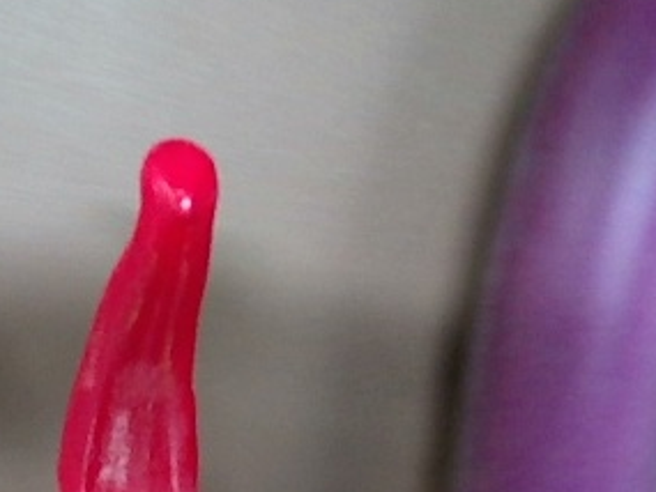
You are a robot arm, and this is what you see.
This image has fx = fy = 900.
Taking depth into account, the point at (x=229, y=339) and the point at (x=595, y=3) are 4 inches apart.
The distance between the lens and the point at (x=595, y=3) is 7 inches.
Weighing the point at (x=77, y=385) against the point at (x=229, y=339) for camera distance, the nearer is the point at (x=77, y=385).
